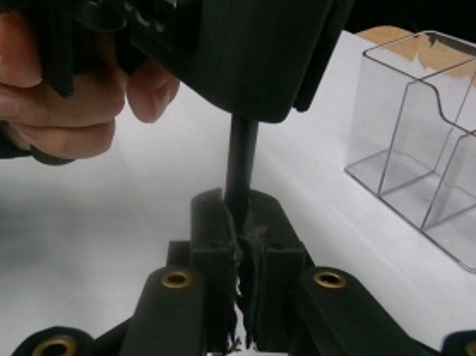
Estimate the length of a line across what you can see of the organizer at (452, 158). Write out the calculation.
Physical size ≈ 13.2 cm
Edges: (443, 249), (474, 44)
Size in the image = √((474 − 443)² + (249 − 44)²) = 207 px
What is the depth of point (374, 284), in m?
0.237
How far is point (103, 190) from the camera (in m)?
0.342
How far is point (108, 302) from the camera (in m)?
0.257
